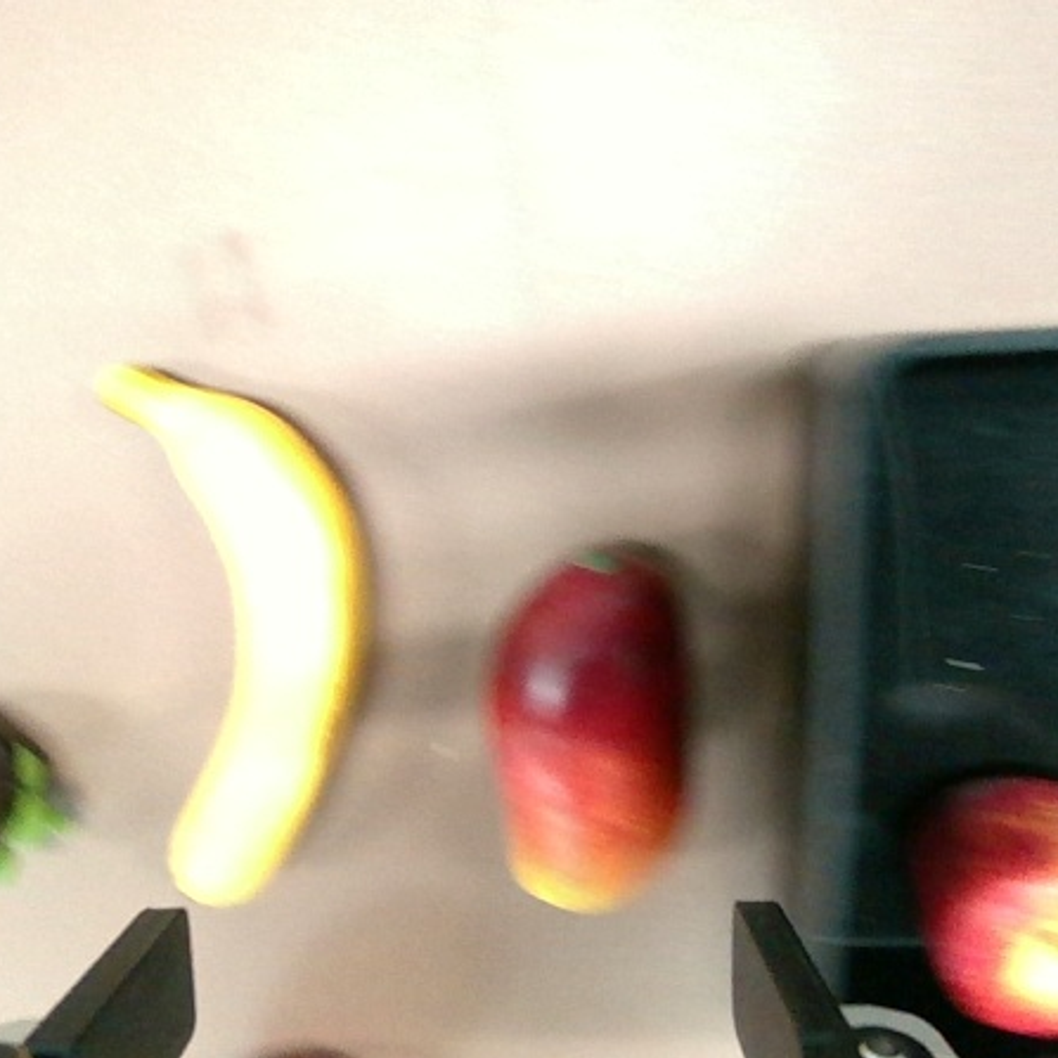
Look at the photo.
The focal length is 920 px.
Sweeping across the image from its left edge, which of the whole banana or the dark-red oval fruit at (588, 723) would the gripper draw level with first?
The whole banana.
Hauling the whole banana over to the dark-red oval fruit at (588, 723), which side of the whole banana is the leading side, right or left?
Right.
